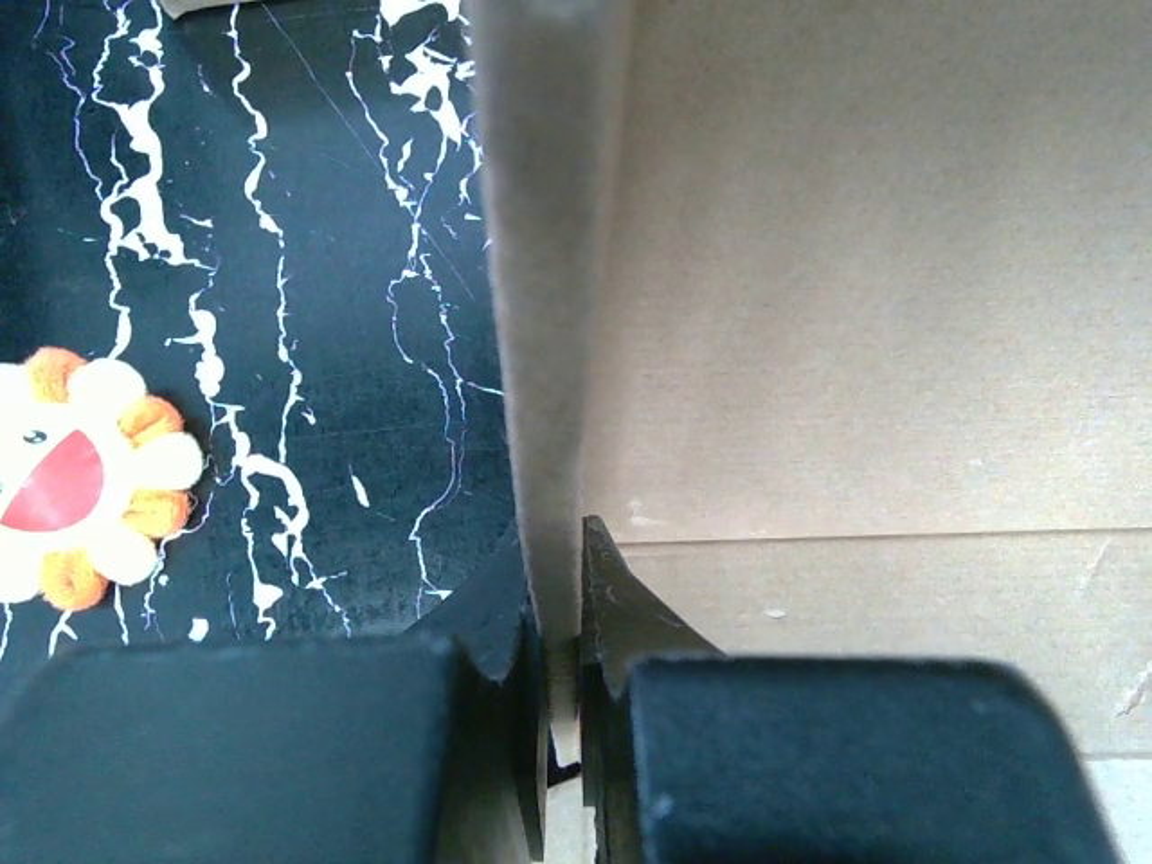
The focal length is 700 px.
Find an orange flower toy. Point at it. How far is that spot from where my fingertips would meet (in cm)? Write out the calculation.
Where the fingertips would meet: pixel (569, 530), depth ≈ 14.9 cm
Orange flower toy: pixel (101, 463), depth ≈ 19.0 cm
Forward = object depth − fingertip depth = 19.0 − 14.9 = 4.1 cm
Right of the fingertips ≈ -12.8 cm
Down from the fingertips ≈ -1.2 cm
Total distance = √(forward² + right² + down²) = √(4.1² + (-12.8)² + (-1.2)²) = 13.5 cm
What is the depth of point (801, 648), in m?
0.194
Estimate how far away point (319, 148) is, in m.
0.230
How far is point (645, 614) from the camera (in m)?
0.091
